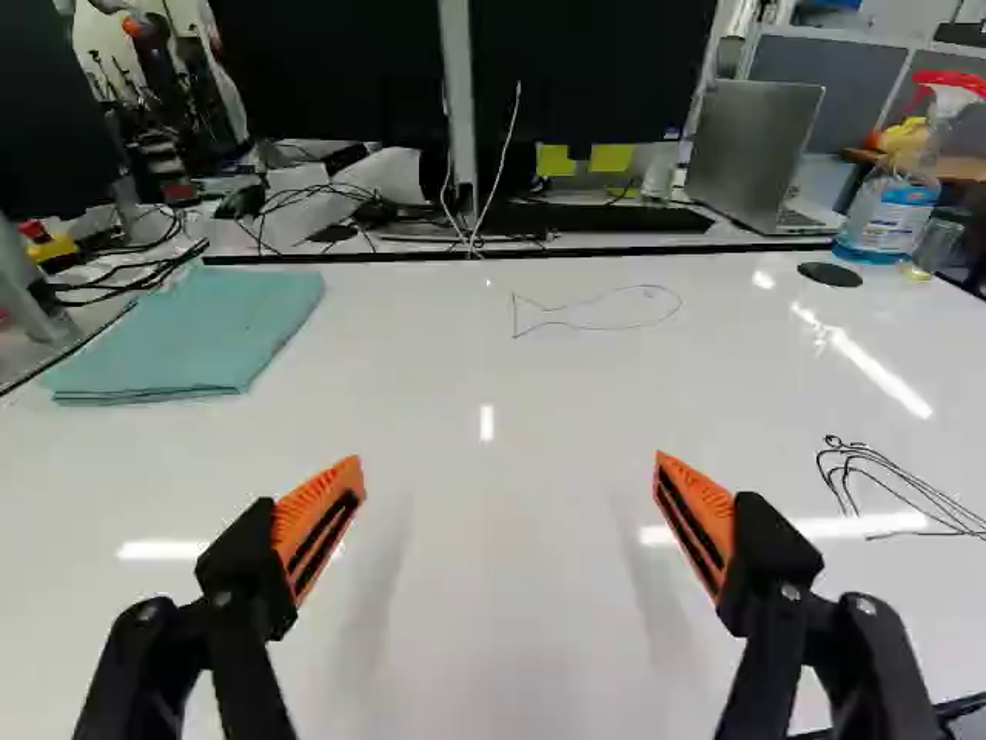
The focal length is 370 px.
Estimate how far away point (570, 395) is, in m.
0.361
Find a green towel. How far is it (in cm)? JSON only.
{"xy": [201, 338], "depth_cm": 40.3}
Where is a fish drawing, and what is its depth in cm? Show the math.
Pixel: (632, 307)
Edges: (513, 316), (681, 303)
Apparent size = sqrt((681 - 513)^2 + (316 - 303)^2) = 169 px
True size: about 23.3 cm
Depth = focal length * true size / apparent size = 370 * 23.3 / 169 = 51.0 cm
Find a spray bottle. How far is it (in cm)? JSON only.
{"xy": [898, 193], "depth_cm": 54.4}
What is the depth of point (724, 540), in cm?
12.1
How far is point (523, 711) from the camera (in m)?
0.182
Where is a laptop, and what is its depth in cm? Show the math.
Pixel: (755, 124)
Edges: (763, 82), (763, 233)
Apparent size = 233 - 82 = 151 px
True size: about 26.2 cm
Depth = focal length * true size / apparent size = 370 * 26.2 / 151 = 64.2 cm
